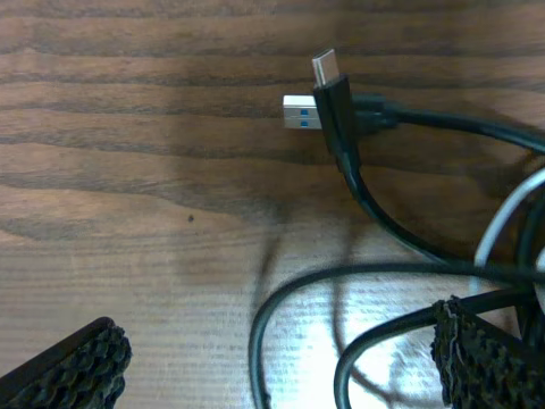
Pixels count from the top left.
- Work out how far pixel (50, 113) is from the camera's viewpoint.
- ~13.4 centimetres
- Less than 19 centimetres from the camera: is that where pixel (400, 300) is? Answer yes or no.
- yes
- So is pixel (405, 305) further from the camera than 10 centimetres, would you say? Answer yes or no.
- yes
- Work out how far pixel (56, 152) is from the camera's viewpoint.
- ~13.6 centimetres
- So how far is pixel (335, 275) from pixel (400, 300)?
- ~2.4 centimetres
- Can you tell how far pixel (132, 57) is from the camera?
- ~12.8 centimetres
